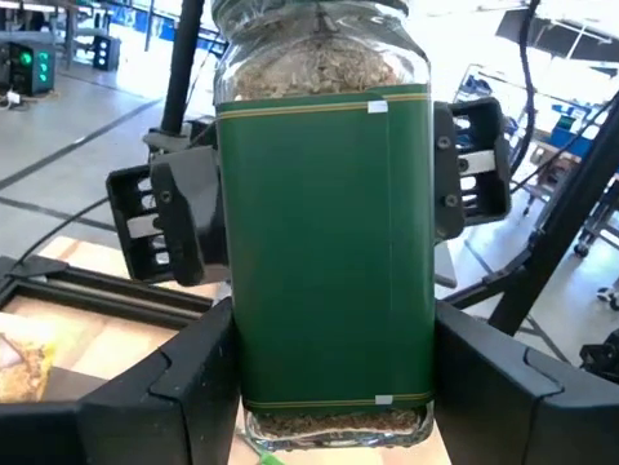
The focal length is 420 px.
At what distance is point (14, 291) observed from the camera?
1.868ft

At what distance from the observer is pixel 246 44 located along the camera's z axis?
0.078 metres

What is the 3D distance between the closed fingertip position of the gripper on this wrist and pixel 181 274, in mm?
95

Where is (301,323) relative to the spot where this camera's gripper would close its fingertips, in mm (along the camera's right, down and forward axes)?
(-5, -2, -28)

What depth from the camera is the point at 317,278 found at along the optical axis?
0.263 ft

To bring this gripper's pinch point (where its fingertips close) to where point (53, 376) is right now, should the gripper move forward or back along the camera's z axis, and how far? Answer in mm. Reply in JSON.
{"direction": "forward", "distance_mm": 290}

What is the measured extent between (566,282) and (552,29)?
2.735m

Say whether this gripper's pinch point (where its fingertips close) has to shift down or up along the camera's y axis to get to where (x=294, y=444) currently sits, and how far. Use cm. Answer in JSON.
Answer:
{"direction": "down", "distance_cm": 2.5}

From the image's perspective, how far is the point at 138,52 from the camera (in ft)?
16.865

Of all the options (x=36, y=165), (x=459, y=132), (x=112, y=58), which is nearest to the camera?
(x=459, y=132)

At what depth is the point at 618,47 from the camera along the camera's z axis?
4382 mm

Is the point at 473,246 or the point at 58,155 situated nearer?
the point at 58,155

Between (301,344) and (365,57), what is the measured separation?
0.181 feet

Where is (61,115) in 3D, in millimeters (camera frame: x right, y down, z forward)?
(-2393, -1125, 3873)

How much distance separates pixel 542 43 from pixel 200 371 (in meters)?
5.623

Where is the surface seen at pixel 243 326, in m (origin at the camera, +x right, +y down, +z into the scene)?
(-0.014, 0.019, 0.084)

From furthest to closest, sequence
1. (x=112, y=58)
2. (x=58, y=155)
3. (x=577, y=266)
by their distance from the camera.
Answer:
1. (x=112, y=58)
2. (x=577, y=266)
3. (x=58, y=155)

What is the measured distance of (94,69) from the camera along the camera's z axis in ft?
16.633

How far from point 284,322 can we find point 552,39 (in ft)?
18.407

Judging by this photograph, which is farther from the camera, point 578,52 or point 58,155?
point 578,52

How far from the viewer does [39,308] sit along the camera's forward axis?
0.572m

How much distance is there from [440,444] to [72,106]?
4750 millimetres

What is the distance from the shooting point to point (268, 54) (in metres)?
0.076

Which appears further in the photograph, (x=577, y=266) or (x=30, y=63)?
(x=577, y=266)

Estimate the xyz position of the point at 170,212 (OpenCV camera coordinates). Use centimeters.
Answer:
(-6.0, -0.9, 17.7)

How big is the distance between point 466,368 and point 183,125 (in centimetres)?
102.7

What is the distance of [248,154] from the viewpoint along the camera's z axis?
76 mm
